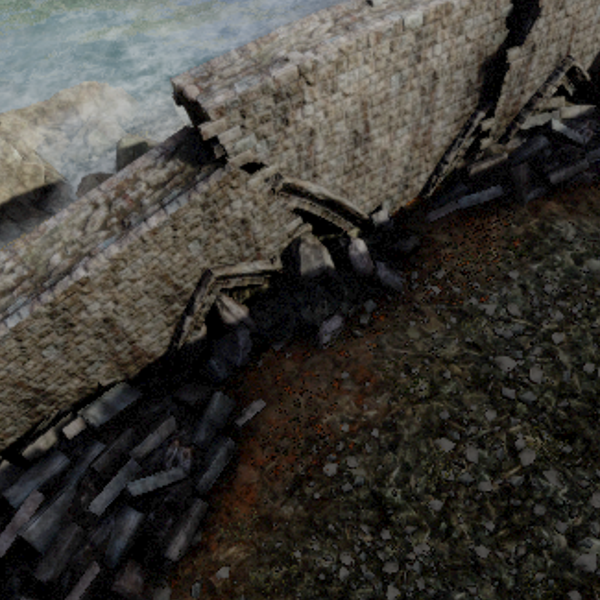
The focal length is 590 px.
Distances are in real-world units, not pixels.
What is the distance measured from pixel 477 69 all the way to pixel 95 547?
7.73m

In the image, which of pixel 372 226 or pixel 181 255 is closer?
pixel 181 255

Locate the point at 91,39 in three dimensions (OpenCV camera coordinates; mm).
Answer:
(-6477, -8048, 19373)

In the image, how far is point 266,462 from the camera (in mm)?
6875

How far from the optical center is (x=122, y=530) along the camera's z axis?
246 inches

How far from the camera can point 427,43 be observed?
24.5 ft

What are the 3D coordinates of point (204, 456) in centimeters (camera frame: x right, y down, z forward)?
(-114, 191, 701)

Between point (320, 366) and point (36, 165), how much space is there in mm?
7571

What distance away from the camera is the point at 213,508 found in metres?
6.61

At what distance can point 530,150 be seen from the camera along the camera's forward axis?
29.5 feet

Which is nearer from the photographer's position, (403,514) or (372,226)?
(403,514)

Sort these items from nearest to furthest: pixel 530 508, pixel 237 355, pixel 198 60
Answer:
pixel 530 508 → pixel 237 355 → pixel 198 60

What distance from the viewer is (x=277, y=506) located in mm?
6495

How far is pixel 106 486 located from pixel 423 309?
4.51 meters

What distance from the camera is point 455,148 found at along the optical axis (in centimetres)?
890

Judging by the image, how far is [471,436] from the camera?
6746 mm

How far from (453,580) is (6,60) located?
1950 centimetres

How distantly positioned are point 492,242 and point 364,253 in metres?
1.90

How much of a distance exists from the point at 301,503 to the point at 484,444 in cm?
222

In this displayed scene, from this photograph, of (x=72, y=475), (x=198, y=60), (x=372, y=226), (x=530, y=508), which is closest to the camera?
(x=530, y=508)

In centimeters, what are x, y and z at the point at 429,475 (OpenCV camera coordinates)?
(147, 200, 649)

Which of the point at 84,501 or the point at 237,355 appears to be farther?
the point at 237,355

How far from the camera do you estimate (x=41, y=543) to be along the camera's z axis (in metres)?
6.22
